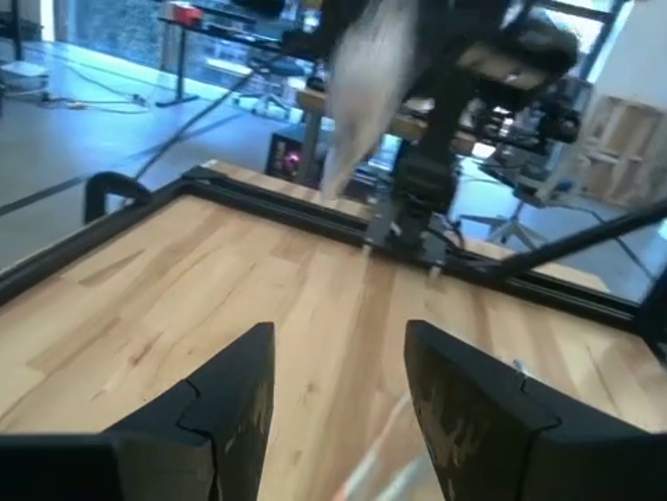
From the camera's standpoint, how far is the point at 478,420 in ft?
0.24

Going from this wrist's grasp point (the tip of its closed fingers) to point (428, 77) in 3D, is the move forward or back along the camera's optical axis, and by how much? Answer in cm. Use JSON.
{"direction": "forward", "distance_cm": 12.7}

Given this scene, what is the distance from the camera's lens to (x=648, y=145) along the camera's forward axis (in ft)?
12.57

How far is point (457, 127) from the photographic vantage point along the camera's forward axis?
59.6 cm

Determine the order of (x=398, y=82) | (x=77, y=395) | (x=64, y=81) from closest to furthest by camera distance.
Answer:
(x=398, y=82) < (x=77, y=395) < (x=64, y=81)

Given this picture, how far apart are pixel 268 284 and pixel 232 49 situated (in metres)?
4.30

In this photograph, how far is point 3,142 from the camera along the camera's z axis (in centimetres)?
274.0

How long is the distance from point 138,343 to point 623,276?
3.32m

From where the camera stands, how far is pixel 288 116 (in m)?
4.41

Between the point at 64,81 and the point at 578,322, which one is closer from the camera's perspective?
the point at 578,322

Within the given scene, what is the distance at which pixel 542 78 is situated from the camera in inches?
9.71

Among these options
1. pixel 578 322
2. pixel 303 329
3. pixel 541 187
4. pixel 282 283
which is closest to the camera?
pixel 303 329

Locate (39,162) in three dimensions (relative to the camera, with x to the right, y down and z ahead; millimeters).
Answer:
(-1786, -537, 2608)

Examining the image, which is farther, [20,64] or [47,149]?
[20,64]

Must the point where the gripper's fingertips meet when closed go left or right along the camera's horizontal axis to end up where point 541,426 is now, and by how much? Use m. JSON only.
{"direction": "right", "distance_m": 0.024}

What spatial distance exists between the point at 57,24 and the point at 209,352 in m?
5.64

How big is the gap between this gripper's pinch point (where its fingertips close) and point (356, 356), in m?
0.37

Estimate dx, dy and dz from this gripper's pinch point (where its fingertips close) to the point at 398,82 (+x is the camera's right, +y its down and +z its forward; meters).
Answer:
(0.027, -0.098, 0.103)

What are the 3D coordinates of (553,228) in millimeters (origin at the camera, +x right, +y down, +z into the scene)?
(1515, -148, 3197)

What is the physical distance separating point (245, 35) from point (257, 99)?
71.7cm

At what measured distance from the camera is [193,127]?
375.8cm

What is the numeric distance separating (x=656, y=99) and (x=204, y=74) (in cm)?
394.1

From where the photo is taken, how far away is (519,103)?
271mm

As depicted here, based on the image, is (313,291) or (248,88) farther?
(248,88)

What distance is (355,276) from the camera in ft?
2.03

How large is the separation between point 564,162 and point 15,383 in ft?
8.63

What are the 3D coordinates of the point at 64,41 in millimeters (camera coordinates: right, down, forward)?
(-2905, -2262, 4655)
